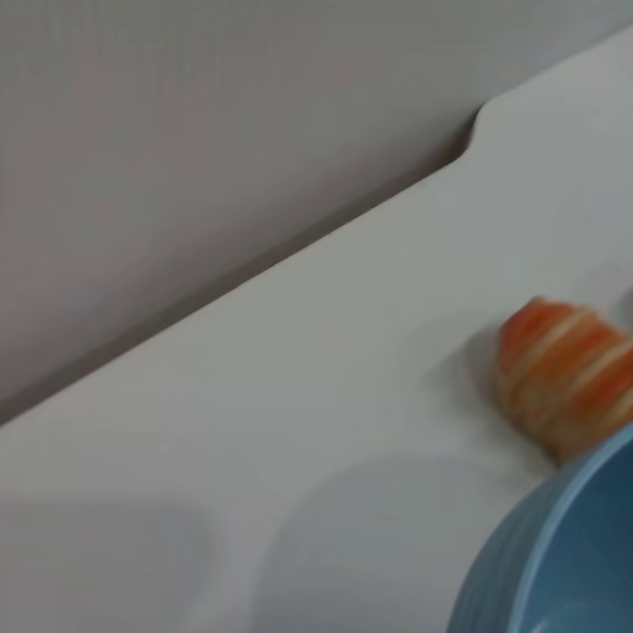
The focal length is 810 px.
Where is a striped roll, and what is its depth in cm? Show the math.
Pixel: (583, 376)
Endpoints: (538, 443), (608, 324)
Apparent size = sqrt((608 - 538)^2 + (443 - 324)^2) = 138 px
Real size ≈ 5.6 cm
Depth = focal length * real size / apparent size = 810 * 5.6 / 138 = 32.9 cm
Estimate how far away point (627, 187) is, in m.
0.434
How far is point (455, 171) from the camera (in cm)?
43.0
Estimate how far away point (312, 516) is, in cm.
30.7
